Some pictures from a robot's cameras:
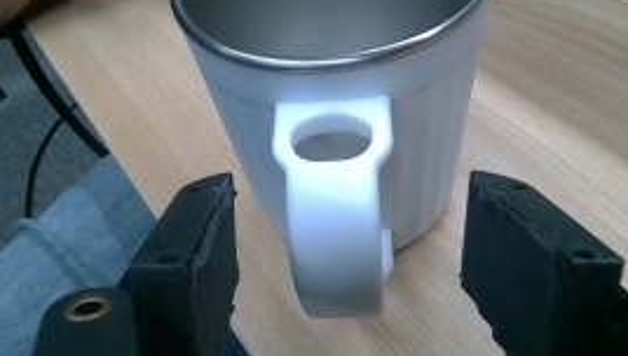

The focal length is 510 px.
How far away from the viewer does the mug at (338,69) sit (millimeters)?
Roughly 112 mm.

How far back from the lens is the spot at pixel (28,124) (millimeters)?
Depth: 1247 mm.

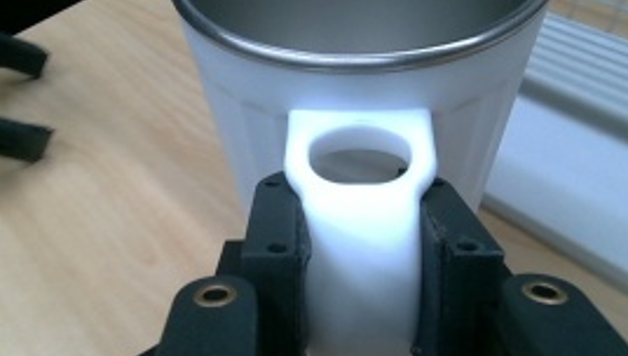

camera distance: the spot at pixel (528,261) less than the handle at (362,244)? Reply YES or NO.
NO

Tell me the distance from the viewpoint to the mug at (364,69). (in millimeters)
Approximately 90 mm.

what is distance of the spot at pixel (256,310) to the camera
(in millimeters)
64 mm.

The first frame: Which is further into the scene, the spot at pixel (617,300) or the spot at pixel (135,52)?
Farther: the spot at pixel (135,52)

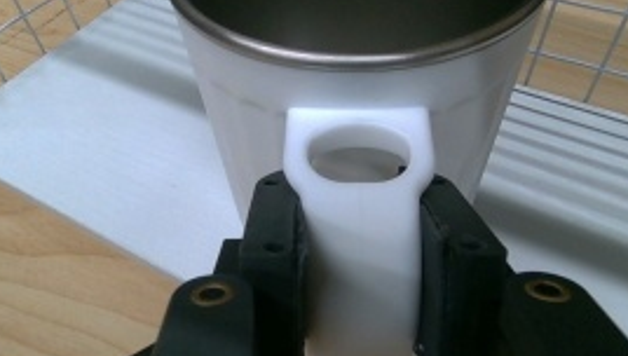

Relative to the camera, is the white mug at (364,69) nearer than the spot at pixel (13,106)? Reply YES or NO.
YES

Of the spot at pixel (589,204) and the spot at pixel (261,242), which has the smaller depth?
The spot at pixel (261,242), it seems.

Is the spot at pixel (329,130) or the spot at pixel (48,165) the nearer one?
The spot at pixel (329,130).

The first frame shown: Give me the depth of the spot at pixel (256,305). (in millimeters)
Close to 188 mm.

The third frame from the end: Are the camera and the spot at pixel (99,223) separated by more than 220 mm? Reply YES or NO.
YES

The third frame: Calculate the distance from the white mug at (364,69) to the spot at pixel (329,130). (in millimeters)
The distance is about 13 mm.

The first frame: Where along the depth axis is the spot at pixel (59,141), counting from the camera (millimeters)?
The camera is 1202 mm from the spot at pixel (59,141).

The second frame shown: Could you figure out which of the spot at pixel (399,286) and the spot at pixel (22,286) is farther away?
The spot at pixel (22,286), by depth.

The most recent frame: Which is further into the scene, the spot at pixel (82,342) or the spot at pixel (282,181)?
The spot at pixel (82,342) is the farther one.

